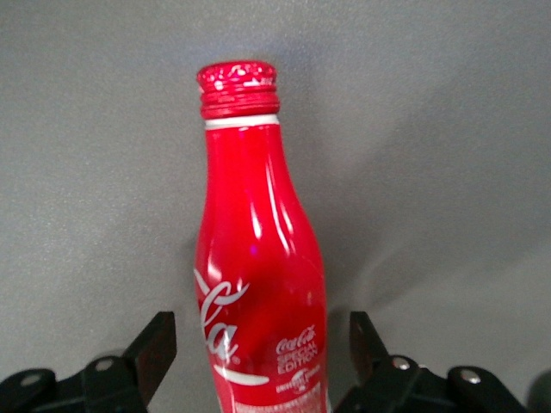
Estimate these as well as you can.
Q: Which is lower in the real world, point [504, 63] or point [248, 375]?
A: point [504, 63]
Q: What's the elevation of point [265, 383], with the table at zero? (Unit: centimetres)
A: 4.9
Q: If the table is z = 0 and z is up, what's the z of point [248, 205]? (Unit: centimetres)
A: 3.9
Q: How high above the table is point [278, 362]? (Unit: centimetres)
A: 4.9
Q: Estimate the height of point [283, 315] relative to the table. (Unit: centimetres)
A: 4.7
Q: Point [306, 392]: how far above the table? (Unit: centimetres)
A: 4.4
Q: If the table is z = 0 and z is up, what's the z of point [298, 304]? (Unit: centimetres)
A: 4.5
